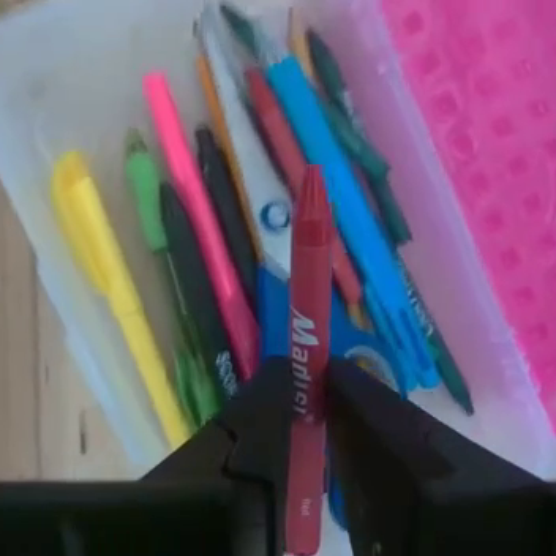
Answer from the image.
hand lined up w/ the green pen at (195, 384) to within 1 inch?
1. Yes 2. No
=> 2. No
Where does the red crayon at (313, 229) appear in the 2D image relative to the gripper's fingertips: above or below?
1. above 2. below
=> 1. above
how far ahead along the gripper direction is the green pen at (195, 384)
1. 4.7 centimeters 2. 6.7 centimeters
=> 2. 6.7 centimeters
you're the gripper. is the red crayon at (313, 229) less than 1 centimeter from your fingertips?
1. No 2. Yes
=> 1. No
